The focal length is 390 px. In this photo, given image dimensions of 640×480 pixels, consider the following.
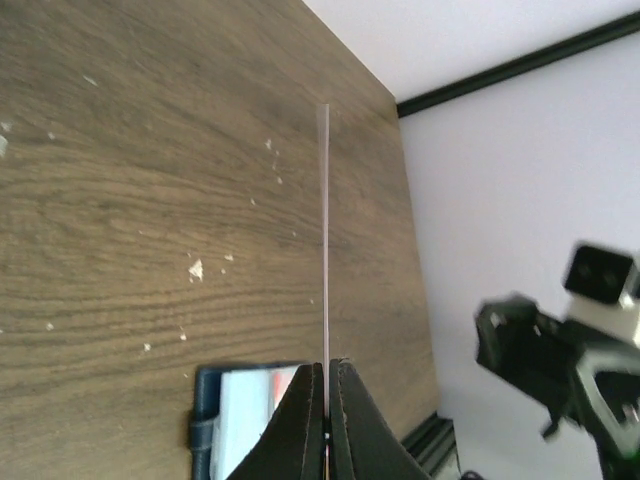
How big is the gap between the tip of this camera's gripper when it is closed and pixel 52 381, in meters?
0.222

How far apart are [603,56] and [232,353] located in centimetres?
89.8

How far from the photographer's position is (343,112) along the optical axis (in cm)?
66.9

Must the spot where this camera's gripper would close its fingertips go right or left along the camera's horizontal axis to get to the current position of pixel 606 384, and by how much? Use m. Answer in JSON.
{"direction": "right", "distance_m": 0.179}

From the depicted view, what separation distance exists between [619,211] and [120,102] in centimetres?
83.1

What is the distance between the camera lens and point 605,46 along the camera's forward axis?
0.772 meters

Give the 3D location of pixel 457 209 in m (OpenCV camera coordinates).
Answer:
(0.302, -0.077, 0.886)

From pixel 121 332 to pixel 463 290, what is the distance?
0.737 meters

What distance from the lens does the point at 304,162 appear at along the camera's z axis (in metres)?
0.531

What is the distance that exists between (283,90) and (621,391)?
0.472 metres

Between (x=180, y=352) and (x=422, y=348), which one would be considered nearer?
(x=180, y=352)

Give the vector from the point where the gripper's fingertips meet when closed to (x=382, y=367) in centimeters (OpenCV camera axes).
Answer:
(9.0, 15.8, 51.5)

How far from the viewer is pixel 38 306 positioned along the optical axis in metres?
0.236

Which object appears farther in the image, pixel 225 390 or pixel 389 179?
pixel 389 179

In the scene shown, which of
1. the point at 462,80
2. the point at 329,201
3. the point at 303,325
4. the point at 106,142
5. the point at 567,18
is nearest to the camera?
the point at 106,142

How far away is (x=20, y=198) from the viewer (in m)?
0.238

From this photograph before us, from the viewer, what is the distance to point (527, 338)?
1.015 feet

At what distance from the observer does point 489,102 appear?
34.63 inches

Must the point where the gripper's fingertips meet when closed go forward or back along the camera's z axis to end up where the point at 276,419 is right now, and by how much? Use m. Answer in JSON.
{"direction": "back", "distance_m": 0.030}

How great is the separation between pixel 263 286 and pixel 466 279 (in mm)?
584

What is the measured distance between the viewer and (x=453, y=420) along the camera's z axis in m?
0.842

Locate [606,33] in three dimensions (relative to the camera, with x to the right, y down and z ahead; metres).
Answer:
(0.551, -0.410, 0.757)

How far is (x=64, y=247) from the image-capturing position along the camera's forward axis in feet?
0.833

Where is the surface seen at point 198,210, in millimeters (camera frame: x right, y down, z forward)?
(-115, -30, 357)

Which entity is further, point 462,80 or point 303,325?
point 462,80

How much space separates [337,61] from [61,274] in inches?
23.19

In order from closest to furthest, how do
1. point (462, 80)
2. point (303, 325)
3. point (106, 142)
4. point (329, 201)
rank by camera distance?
point (106, 142), point (303, 325), point (329, 201), point (462, 80)
